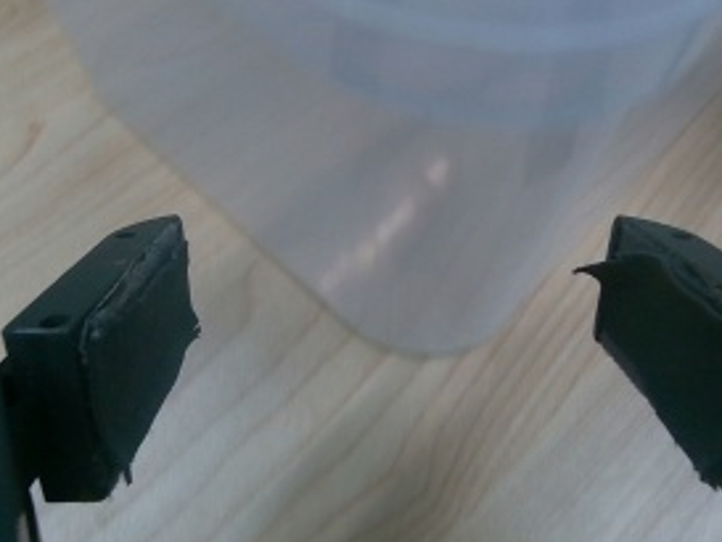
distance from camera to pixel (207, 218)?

Around 6.7 in.

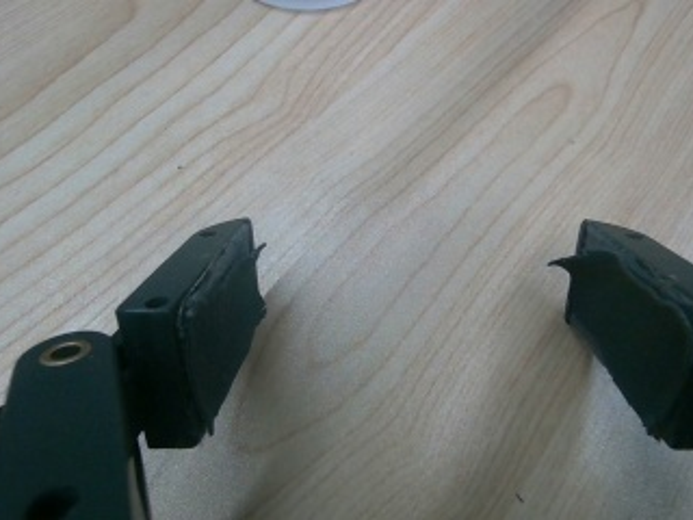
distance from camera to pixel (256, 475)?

Around 3.7 in.

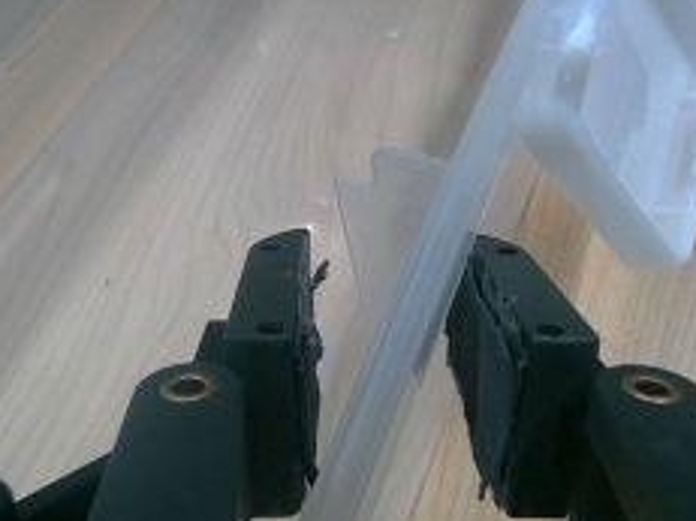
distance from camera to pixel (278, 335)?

Around 3.2 in.

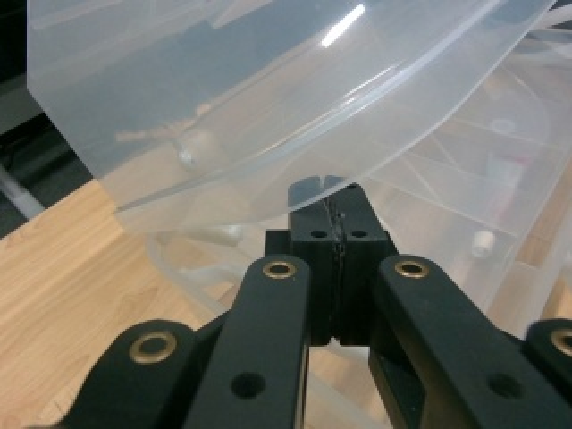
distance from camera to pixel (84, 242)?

Around 14.3 in.

